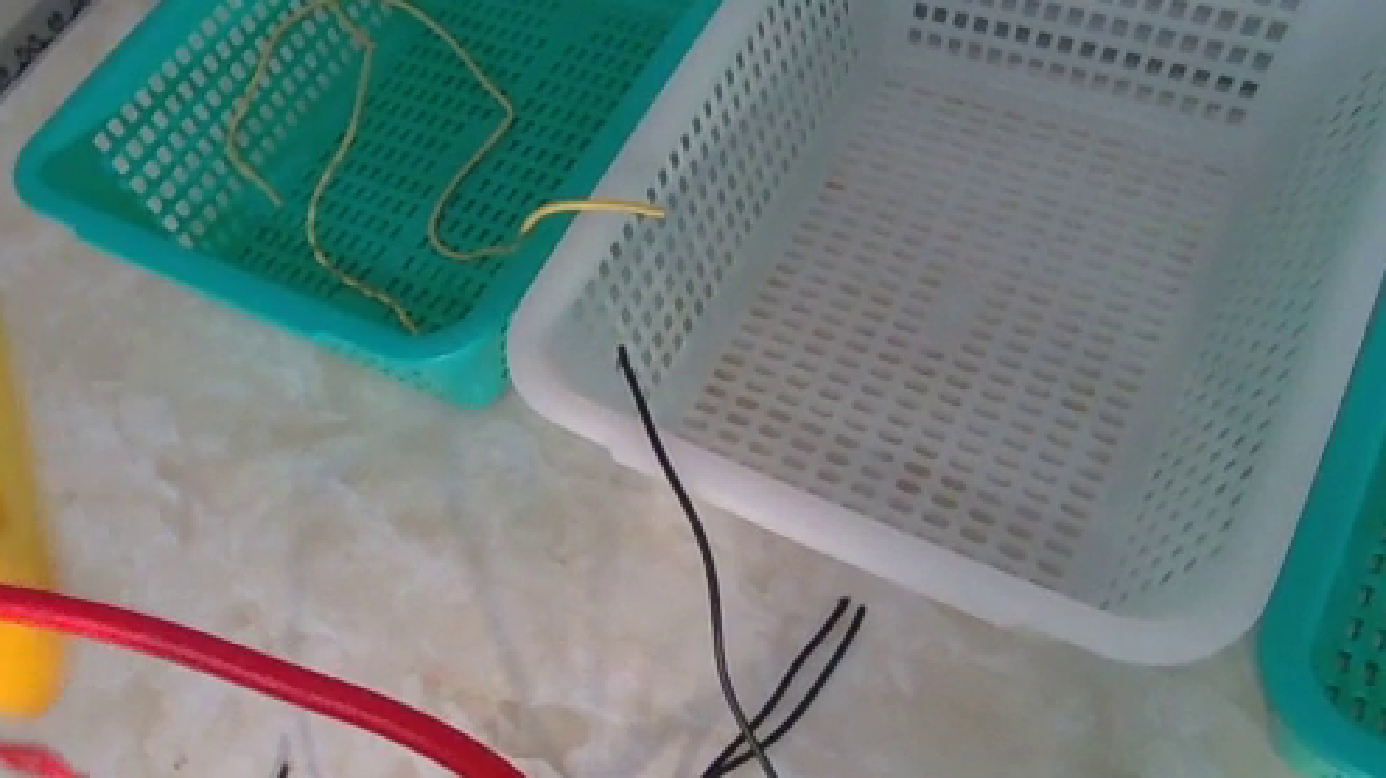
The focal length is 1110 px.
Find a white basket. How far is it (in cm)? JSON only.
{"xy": [1034, 155], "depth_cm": 53.4}
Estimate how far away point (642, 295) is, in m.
0.466
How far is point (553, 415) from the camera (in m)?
0.395
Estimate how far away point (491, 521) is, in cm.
49.5
